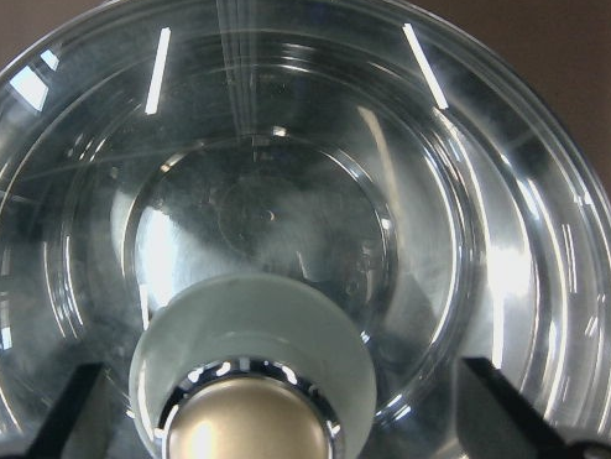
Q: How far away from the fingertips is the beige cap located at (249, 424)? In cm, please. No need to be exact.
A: Approximately 3 cm
